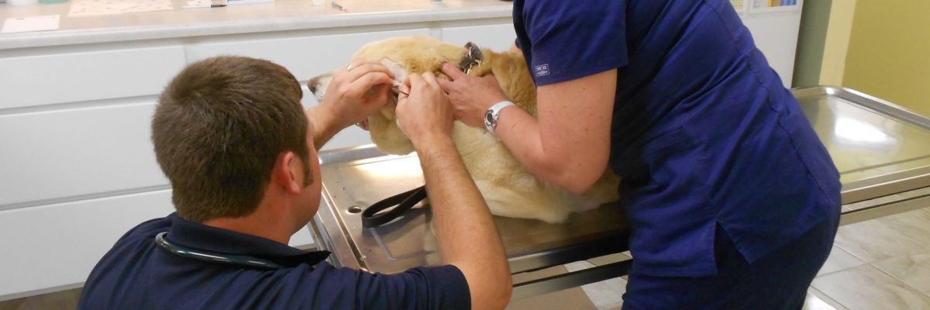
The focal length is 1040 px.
Looking through the camera, the black leash near <390, 202> is about 1.73 m away.
